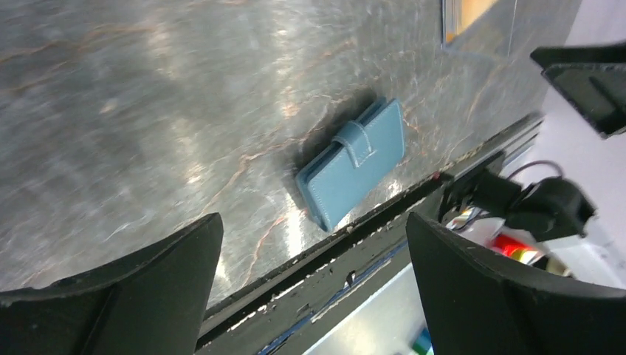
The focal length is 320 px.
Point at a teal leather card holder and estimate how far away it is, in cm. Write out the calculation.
Pixel: (339, 177)
Endpoints: (308, 208), (401, 112)
Apparent size = √((401 − 308)² + (208 − 112)²) = 134 px
Physical size ≈ 11.0 cm
Depth = focal length × physical size ÷ apparent size = 320 × 11.0 ÷ 134 = 26.3 cm
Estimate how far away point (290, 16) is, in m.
0.187
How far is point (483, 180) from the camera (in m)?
0.508
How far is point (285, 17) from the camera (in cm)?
18.4
